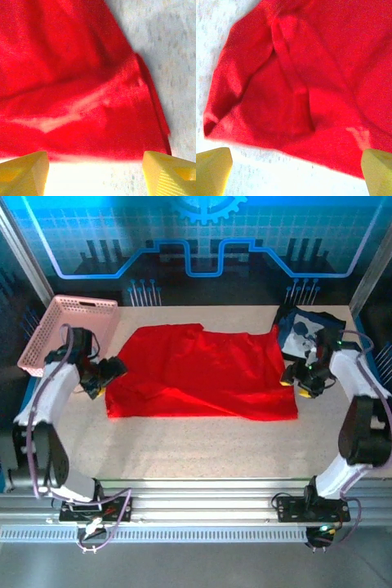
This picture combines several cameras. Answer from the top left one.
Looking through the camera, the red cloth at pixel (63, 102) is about 0.195 m away.
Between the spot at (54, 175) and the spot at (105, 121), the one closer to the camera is the spot at (105, 121).
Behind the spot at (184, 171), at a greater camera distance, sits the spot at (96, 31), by 0.082 m.
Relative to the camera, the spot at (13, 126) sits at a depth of 0.243 m.
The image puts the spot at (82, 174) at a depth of 0.234 m.
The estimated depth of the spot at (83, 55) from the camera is 0.166 m.
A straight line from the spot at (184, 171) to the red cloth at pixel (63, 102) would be 0.150 m long.
